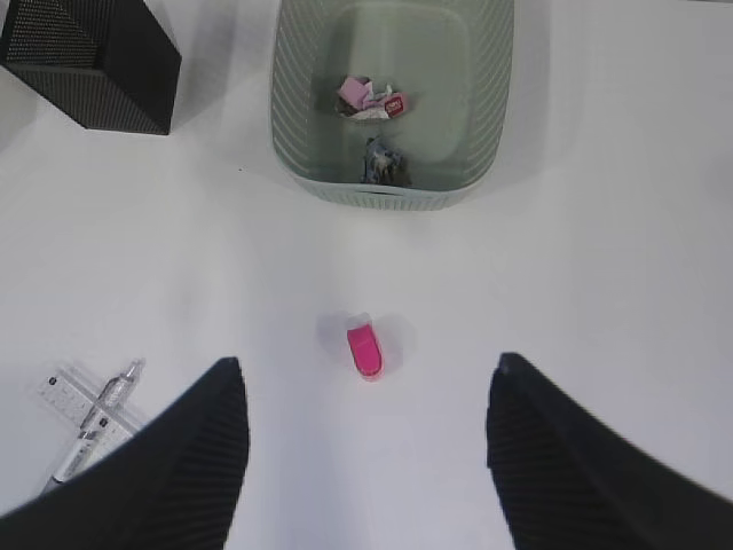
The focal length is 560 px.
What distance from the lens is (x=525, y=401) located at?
95 mm

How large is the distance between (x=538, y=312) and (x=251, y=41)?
0.322 metres

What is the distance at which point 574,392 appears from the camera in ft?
1.343

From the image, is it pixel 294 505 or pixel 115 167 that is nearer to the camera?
pixel 294 505

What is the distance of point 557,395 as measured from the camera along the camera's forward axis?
97mm

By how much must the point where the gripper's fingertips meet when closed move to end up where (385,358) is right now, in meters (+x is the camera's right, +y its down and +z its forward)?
(0.014, 0.053, 0.299)

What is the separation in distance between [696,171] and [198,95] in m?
0.401

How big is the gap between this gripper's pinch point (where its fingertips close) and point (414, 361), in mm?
305

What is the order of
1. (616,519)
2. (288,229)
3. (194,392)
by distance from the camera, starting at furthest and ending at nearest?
(288,229)
(194,392)
(616,519)

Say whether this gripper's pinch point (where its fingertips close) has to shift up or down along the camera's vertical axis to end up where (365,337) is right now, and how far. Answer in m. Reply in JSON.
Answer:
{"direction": "down", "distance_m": 0.034}

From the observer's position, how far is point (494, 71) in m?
0.410

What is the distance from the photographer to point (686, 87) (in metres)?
0.451

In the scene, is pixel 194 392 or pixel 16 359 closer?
pixel 194 392

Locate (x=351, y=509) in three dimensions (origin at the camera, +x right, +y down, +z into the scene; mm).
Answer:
(-13, 182, 401)

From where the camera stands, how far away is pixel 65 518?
6.6 cm

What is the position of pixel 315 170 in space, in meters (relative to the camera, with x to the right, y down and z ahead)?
(-0.043, -0.066, 0.449)

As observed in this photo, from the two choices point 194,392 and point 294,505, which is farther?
point 294,505

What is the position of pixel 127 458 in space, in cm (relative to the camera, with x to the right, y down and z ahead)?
(-3.4, 2.9, 8.0)

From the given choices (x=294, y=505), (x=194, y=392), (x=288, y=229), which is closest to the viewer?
(x=194, y=392)

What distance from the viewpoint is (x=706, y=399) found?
40.3 cm

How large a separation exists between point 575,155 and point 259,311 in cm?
27.5

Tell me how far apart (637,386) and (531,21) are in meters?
0.300

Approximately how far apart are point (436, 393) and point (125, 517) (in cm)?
36.4

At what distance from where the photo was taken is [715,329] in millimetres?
413

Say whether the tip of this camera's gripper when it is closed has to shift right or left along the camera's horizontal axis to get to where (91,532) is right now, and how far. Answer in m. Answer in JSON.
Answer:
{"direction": "left", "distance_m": 0.030}

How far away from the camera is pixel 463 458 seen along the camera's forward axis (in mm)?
404

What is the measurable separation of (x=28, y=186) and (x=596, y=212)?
0.453 m
